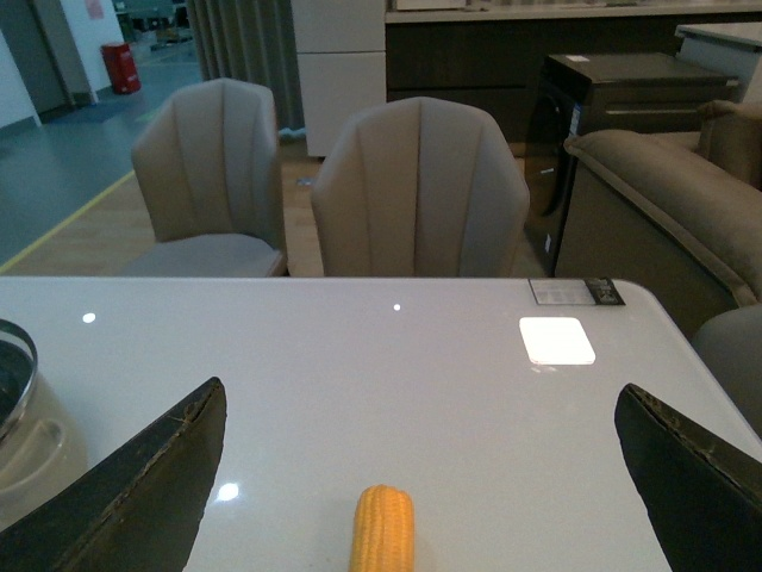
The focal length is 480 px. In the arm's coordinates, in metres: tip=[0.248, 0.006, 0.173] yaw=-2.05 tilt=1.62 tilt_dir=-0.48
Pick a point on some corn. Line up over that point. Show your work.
Corn: pixel (381, 527)
Going straight down, the gripper lands: below the image
Offset right in the image ≈ -0.016 m
Offset up in the image ≈ 0.170 m
Image right, in the arm's axes = (cos(yaw), sin(yaw)) = (cos(-2.05), sin(-2.05)) = (-0.461, -0.887)
Image up, in the arm's axes = (-sin(yaw), cos(yaw)) = (0.887, -0.461)
Move = offset right × image right + offset up × image up = -0.016 × (-0.461, -0.887) + 0.170 × (0.887, -0.461) = (0.158, -0.064) m
Goal = tip + move = (0.248, 0.006) + (0.158, -0.064) = (0.406, -0.058) m
Distance to move = √(0.158² + (-0.064)²) = 0.170 m
Already lined up (within 0.02 m)? 0.170 ≥ 0.02, so no
